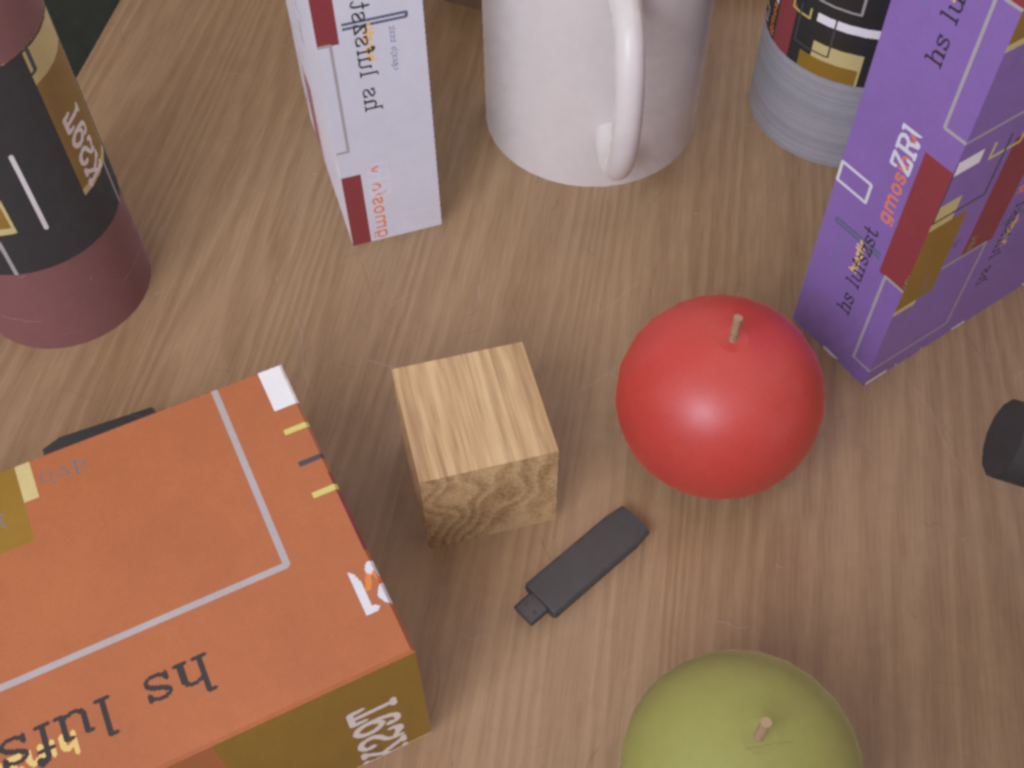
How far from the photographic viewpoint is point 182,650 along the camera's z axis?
0.273 m

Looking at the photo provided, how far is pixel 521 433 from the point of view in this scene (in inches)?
13.03

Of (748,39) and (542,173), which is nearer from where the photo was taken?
(542,173)

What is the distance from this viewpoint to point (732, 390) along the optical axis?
32.1cm

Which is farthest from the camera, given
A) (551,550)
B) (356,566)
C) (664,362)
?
(551,550)

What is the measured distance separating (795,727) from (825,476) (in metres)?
0.119

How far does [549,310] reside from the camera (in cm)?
41.0

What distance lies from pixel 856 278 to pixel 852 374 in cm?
4.1

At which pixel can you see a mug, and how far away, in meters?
(575,79), 0.403 meters

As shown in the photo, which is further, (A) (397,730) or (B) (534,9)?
(B) (534,9)

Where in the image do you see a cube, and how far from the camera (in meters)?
[477, 444], 0.329 meters

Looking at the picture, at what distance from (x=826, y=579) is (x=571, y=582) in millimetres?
79

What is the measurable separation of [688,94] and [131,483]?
0.824 feet

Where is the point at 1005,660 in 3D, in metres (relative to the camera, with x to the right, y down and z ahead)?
(0.144, 0.081, 0.333)

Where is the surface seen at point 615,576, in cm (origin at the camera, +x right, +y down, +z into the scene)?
(3.2, 5.9, 34.9)

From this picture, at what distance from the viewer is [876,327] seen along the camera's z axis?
0.367 metres

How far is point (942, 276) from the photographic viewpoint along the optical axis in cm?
35.8

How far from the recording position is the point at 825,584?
347 mm

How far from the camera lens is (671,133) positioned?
43.8 cm
